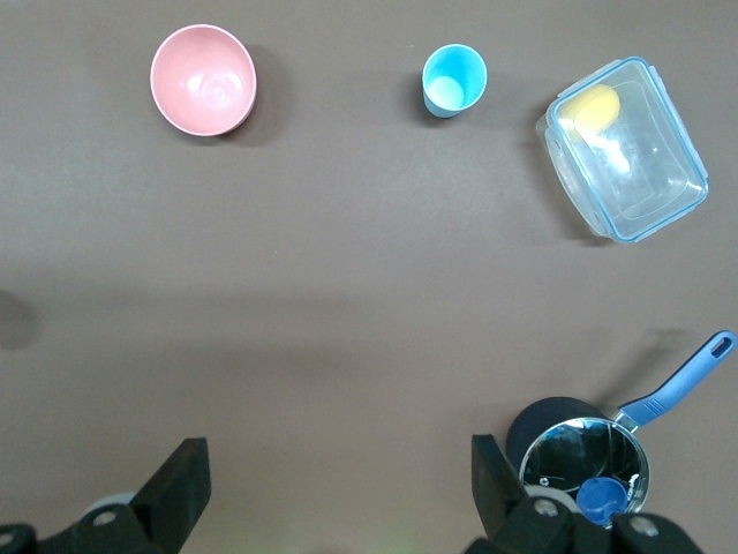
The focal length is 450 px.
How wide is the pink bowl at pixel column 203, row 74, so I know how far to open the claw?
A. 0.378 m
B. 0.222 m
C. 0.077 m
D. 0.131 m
D. 0.131 m
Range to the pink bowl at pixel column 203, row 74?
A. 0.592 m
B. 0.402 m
A. 0.592 m
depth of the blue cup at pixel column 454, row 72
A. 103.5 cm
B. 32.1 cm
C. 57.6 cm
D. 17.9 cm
C. 57.6 cm
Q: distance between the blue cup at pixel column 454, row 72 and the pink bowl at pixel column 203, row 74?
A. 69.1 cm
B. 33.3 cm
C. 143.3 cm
B. 33.3 cm
